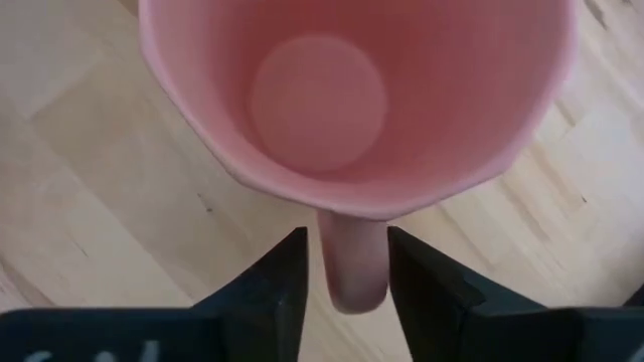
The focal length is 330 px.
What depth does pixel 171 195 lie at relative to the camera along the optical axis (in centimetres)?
15.6

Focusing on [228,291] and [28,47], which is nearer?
[228,291]

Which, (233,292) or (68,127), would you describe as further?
(68,127)

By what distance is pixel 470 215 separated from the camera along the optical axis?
17.5cm

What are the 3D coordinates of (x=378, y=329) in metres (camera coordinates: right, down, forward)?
(0.031, 0.076, 0.167)

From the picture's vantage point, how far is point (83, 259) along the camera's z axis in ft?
0.492

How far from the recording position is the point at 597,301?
184 mm

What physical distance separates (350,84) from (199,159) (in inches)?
3.19

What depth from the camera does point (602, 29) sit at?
187 mm

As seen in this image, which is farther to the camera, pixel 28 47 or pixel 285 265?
pixel 28 47

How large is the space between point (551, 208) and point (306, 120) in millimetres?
147

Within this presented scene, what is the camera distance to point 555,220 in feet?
0.601

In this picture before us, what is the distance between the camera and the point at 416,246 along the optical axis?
0.088 m

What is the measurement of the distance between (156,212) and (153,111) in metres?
0.048

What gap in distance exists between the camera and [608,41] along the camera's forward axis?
18.7 cm

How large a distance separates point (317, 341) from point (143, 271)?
9.1 centimetres

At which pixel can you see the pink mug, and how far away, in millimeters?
(352, 101), 154 millimeters

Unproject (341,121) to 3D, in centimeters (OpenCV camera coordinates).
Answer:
(1.1, -2.9, 15.4)
